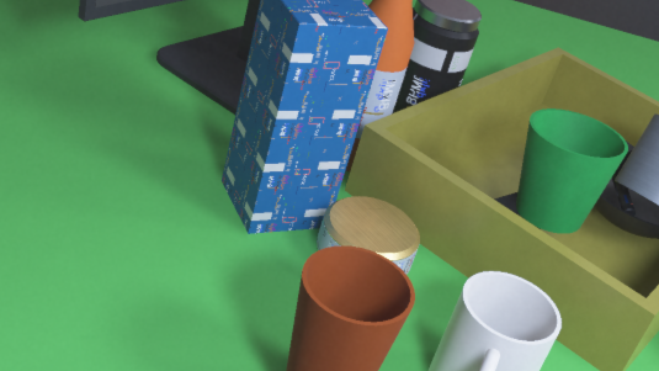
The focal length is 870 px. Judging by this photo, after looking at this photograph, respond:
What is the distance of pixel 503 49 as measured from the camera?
4.007 ft

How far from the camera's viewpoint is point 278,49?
2.195ft

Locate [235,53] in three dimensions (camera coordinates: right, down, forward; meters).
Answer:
(-0.106, -0.149, 0.987)

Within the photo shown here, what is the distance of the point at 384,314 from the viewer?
22.93 inches

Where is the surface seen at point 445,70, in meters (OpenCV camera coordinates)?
(0.124, -0.123, 0.921)

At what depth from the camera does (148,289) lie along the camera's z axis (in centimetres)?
66.4

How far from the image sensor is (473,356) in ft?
1.959

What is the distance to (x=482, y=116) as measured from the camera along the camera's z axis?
0.964m

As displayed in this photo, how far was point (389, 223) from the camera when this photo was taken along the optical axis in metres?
0.744

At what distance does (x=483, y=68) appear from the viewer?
1151mm

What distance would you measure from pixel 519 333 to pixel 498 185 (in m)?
0.277

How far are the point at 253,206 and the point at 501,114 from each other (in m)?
0.398

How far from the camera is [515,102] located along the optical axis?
1.023 metres

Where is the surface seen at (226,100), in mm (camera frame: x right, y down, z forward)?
(-106, -87, 898)
